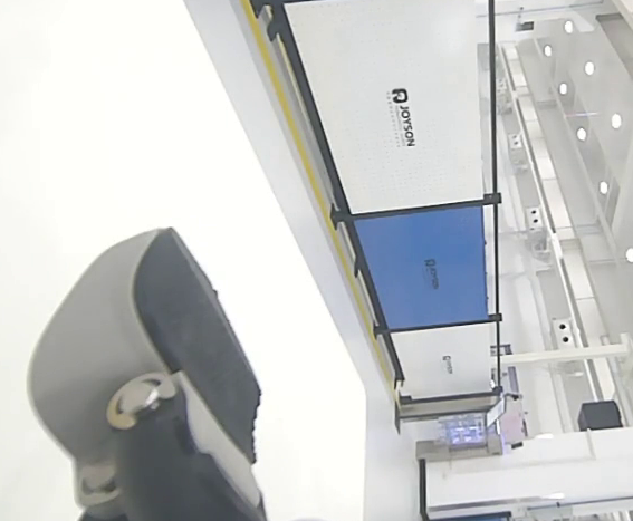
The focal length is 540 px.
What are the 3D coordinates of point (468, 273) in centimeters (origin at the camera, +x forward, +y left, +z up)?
(306.0, -94.6, -9.1)

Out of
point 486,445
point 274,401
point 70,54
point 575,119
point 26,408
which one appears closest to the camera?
point 26,408

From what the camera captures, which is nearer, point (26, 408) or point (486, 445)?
point (26, 408)

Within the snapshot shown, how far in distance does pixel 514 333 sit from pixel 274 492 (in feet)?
19.205

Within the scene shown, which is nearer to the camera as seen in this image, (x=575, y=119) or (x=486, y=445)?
(x=486, y=445)

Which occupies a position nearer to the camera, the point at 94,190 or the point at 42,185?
the point at 42,185

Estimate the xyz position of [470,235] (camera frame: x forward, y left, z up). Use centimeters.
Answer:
(277.7, -87.5, 13.5)

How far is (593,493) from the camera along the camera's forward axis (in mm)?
4445

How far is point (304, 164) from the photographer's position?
2469 millimetres

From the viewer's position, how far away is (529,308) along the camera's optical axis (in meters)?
5.942

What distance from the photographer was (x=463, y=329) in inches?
142.11

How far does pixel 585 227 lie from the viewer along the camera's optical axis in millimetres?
6272

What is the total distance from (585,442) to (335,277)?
362.8 cm

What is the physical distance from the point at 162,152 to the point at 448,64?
195.2 centimetres

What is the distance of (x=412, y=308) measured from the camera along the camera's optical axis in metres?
3.399

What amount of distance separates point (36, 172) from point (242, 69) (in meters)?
1.946

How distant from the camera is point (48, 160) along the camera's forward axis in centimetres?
30.3

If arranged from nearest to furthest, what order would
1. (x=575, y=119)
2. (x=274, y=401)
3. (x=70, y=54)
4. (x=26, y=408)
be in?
(x=26, y=408) < (x=70, y=54) < (x=274, y=401) < (x=575, y=119)

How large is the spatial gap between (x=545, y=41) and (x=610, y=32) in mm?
1487

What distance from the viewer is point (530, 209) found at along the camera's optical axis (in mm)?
6462

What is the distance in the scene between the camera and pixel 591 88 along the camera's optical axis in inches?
240.49

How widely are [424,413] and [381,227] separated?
8.084 ft

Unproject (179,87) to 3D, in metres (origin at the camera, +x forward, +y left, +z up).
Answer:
(0.426, 0.103, 0.136)
